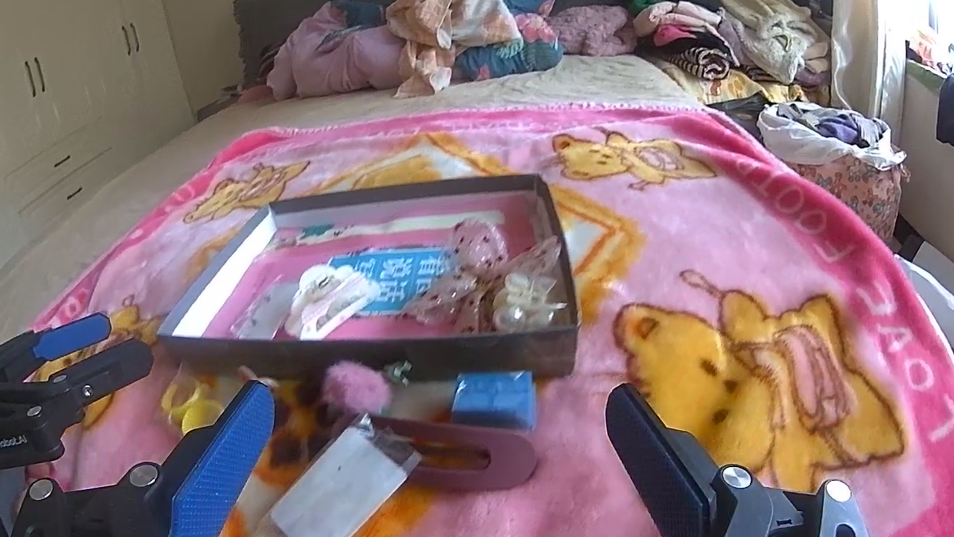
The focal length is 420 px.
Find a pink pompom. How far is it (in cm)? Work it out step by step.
Location: (357, 389)
Edges: (322, 383), (391, 393)
Span in the image = sqrt((391 - 322)**2 + (393 - 383)**2) = 70 px
Actual span ~ 4.0 cm
Depth = focal length * actual span / span in the image = 420 * 4.0 / 70 = 24.0 cm
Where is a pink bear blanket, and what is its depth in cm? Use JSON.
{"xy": [764, 320], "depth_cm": 23.8}
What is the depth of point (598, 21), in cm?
137.7
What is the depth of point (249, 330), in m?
0.307
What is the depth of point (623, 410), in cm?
9.7
